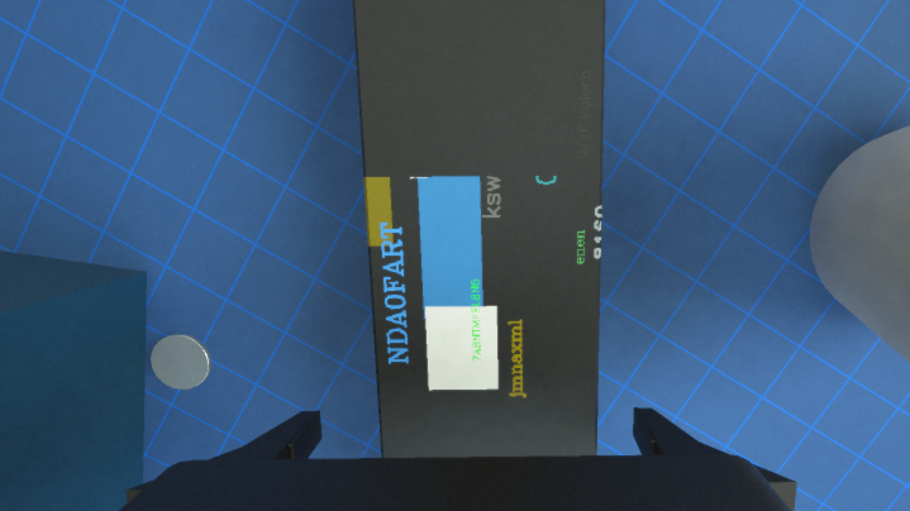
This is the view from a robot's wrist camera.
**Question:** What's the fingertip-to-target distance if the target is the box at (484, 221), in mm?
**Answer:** Approximately 55 mm

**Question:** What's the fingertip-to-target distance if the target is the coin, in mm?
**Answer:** Approximately 102 mm

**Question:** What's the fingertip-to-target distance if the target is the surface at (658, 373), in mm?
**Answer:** Approximately 66 mm

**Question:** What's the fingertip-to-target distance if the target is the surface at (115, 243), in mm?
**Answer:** Approximately 127 mm

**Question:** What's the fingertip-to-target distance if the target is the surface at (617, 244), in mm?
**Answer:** Approximately 70 mm

